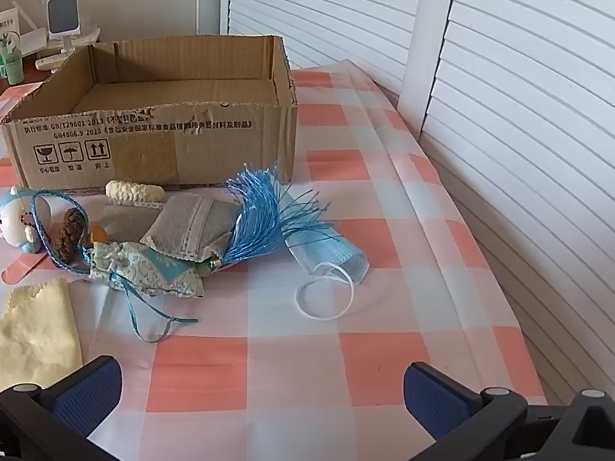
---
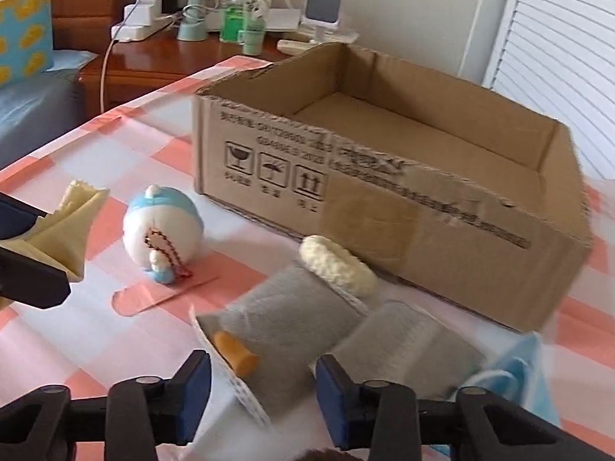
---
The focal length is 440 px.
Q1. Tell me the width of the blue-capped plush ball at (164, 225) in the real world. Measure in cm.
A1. 4.9 cm

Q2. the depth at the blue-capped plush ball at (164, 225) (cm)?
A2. 22.0 cm

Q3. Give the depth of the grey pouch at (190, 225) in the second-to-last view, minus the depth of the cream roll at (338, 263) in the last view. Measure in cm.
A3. 6.4 cm

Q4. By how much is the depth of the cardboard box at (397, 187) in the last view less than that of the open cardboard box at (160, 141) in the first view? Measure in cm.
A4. 11.0 cm

